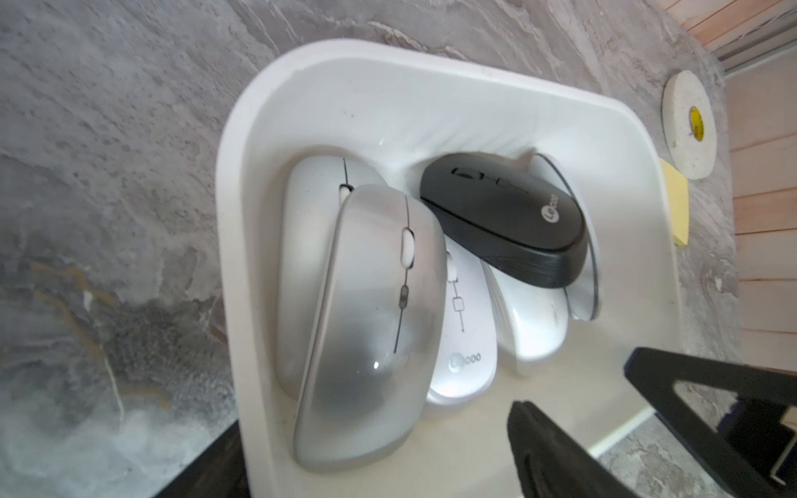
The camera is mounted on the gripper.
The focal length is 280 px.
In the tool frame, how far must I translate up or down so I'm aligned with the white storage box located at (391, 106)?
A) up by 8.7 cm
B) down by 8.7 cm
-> A
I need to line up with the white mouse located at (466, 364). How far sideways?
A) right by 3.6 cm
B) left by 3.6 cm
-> A
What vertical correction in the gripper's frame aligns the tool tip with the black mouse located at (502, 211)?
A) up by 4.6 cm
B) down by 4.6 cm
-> A
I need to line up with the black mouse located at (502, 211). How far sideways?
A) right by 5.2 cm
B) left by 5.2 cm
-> A
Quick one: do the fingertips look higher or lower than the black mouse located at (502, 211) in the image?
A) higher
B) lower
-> B
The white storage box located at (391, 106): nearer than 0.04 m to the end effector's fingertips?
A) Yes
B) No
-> B
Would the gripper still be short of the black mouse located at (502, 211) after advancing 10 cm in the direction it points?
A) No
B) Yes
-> A
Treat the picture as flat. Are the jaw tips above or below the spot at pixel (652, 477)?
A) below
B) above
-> B
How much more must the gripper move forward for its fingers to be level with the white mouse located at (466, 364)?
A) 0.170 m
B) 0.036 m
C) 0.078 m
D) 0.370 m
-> B
